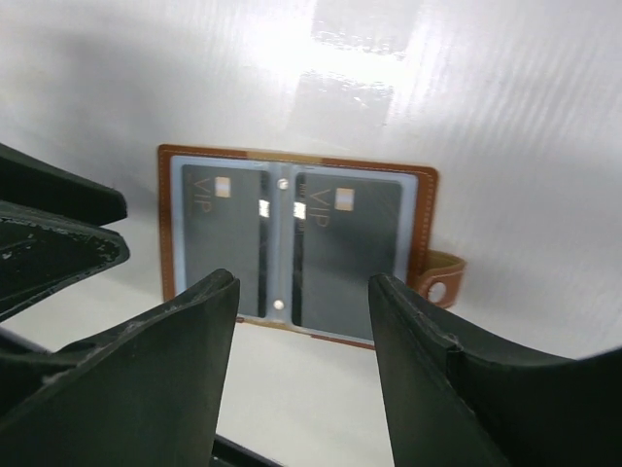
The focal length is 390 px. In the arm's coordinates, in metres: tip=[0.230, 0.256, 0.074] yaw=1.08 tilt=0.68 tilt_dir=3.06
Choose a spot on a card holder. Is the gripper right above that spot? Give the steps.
Card holder: pixel (303, 228)
Where the gripper would land: (340, 241)
Error right in the picture ≈ -0.019 m
Error up in the picture ≈ 0.006 m
Picture right, in the arm's axes = (cos(yaw), sin(yaw)) = (cos(1.08), sin(1.08)) = (0.471, 0.882)
Picture up, in the arm's axes = (-sin(yaw), cos(yaw)) = (-0.882, 0.471)
Move = error right * picture right + error up * picture up = -0.019 * (0.471, 0.882) + 0.006 * (-0.882, 0.471) = (-0.014, -0.014) m
Target = tip + move = (0.230, 0.256) + (-0.014, -0.014) = (0.216, 0.242) m
Length of the move = sqrt((-0.014)^2 + (-0.014)^2) = 0.01980 m
Lined up (within 0.02 m)? 0.01980 < 0.02, so yes
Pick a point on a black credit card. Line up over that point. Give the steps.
Black credit card: pixel (346, 219)
Where the gripper would land: (340, 241)
Error right in the picture ≈ 0.003 m
Error up in the picture ≈ 0.012 m
Picture right, in the arm's axes = (cos(yaw), sin(yaw)) = (cos(1.08), sin(1.08)) = (0.471, 0.882)
Picture up, in the arm's axes = (-sin(yaw), cos(yaw)) = (-0.882, 0.471)
Move = error right * picture right + error up * picture up = 0.003 * (0.471, 0.882) + 0.012 * (-0.882, 0.471) = (-0.009, 0.008) m
Target = tip + move = (0.230, 0.256) + (-0.009, 0.008) = (0.221, 0.264) m
Length of the move = sqrt((-0.009)^2 + 0.008^2) = 0.012 m
Lined up already (within 0.02 m)? 0.012 < 0.02, so yes
